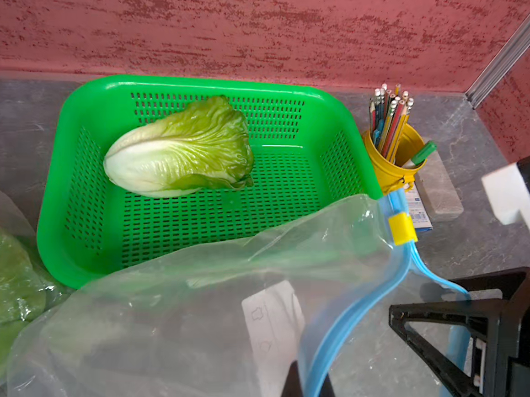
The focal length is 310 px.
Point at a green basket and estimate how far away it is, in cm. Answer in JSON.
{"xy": [203, 82], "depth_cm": 42.6}
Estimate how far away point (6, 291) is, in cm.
25.3
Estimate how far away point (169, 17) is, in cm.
48.3
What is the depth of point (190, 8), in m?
0.482
